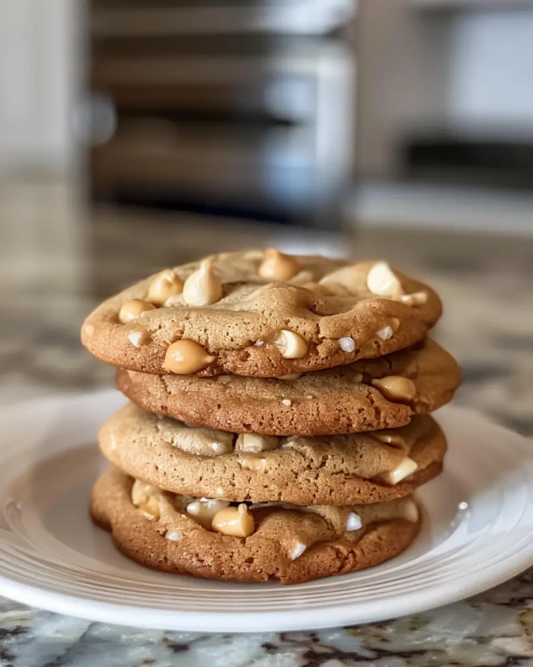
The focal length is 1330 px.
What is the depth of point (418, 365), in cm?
33.8
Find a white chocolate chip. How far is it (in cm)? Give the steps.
Pixel: (187, 357)
Opposite edges: (164, 358), (215, 357)
Size in the image = √((215 - 164)² + (358 - 357)²) = 51 px
Real size ≈ 1.2 cm
Depth = focal length × real size / size in the image = 1330 × 1.2 / 51 = 31.3 cm
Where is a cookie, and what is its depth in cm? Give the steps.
Pixel: (259, 316)
Opposite edges: (84, 327), (438, 303)
Size in the image = √((438 - 84)² + (327 - 303)²) = 355 px
Real size ≈ 8.5 cm
Depth = focal length × real size / size in the image = 1330 × 8.5 / 355 = 31.8 cm
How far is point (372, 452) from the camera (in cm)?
32.5
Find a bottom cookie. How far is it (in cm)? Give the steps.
Pixel: (248, 532)
Opposite edges: (93, 519), (410, 543)
Size in the image = √((410 - 93)² + (543 - 519)²) = 318 px
Real size ≈ 7.7 cm
Depth = focal length × real size / size in the image = 1330 × 7.7 / 318 = 32.2 cm
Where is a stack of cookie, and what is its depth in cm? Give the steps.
Pixel: (269, 415)
Opposite edges: (92, 490), (447, 354)
Size in the image = √((447 - 92)² + (490 - 354)²) = 380 px
Real size ≈ 9.2 cm
Depth = focal length × real size / size in the image = 1330 × 9.2 / 380 = 32.2 cm
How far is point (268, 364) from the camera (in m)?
0.305
